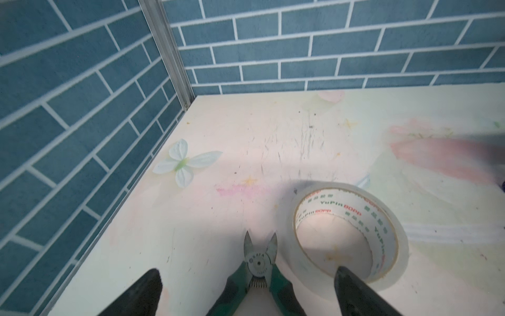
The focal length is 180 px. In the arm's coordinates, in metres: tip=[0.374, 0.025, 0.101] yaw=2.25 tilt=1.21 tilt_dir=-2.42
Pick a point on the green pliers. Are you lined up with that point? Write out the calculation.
Green pliers: at (256, 273)
Spot straight below the gripper: (256, 306)
Error right in the image ≈ 0.003 m
Error up in the image ≈ 0.022 m
Image right, in the arm's axes = (cos(yaw), sin(yaw)) = (cos(2.25), sin(2.25)) = (-0.628, 0.778)
Image up, in the arm's axes = (-sin(yaw), cos(yaw)) = (-0.778, -0.628)
Move = error right × image right + error up × image up = 0.003 × (-0.628, 0.778) + 0.022 × (-0.778, -0.628) = (-0.019, -0.011) m
New position = tip + move = (0.374, 0.025) + (-0.019, -0.011) = (0.355, 0.014) m
Distance to move = √((-0.019)² + (-0.011)²) = 0.022 m
Lined up (within 0.02 m)? 0.022 ≥ 0.02, so no
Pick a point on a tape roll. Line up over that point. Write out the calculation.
Tape roll: at (341, 200)
Spot straight below the gripper: (256, 306)
Error right in the image ≈ 0.096 m
Error up in the image ≈ 0.079 m
Image right, in the arm's axes = (cos(yaw), sin(yaw)) = (cos(2.25), sin(2.25)) = (-0.628, 0.778)
Image up, in the arm's axes = (-sin(yaw), cos(yaw)) = (-0.778, -0.628)
Move = error right × image right + error up × image up = 0.096 × (-0.628, 0.778) + 0.079 × (-0.778, -0.628) = (-0.122, 0.025) m
New position = tip + move = (0.374, 0.025) + (-0.122, 0.025) = (0.252, 0.050) m
Distance to move = √((-0.122)² + 0.025²) = 0.125 m
Lined up already (within 0.02 m)? 0.125 ≥ 0.02, so no
